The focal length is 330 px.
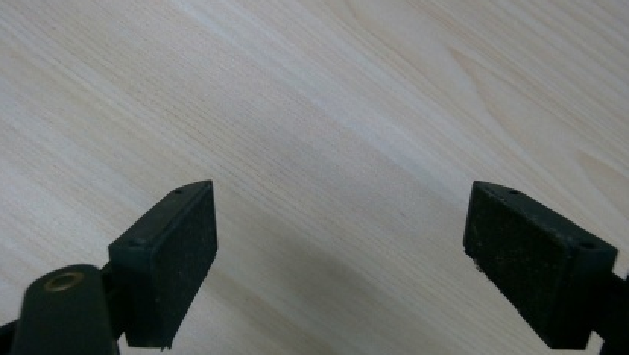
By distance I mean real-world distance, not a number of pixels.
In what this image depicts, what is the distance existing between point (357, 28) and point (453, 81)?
5.7 centimetres

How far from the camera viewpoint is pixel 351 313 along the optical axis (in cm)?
14.4

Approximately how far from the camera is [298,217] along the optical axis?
5.74 inches

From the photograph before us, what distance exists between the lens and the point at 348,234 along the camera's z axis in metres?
0.149

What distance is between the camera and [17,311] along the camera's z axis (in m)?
0.122

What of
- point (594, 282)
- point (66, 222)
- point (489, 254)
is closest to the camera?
point (594, 282)

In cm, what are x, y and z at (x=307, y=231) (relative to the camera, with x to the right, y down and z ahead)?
(-0.3, 2.4, 14.6)

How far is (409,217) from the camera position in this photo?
0.509 ft

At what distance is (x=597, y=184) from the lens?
0.582 feet

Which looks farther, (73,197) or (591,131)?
(591,131)

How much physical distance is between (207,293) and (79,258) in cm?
5.1

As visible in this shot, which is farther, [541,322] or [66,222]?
[66,222]

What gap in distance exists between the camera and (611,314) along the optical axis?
64 mm

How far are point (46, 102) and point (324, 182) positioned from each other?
0.121 m

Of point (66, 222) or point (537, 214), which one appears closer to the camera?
point (537, 214)

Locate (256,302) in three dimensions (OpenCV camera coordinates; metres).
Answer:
(-0.024, 0.052, 0.137)

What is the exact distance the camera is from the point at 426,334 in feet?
0.486

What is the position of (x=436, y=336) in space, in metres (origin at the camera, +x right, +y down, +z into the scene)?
(0.055, 0.072, 0.149)

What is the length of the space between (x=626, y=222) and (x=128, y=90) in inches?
10.14

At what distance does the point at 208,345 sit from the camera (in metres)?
0.132

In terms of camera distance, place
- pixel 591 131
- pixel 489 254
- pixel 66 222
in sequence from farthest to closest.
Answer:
pixel 591 131, pixel 66 222, pixel 489 254

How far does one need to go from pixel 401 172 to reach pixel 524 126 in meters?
0.076

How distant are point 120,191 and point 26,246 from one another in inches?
1.52
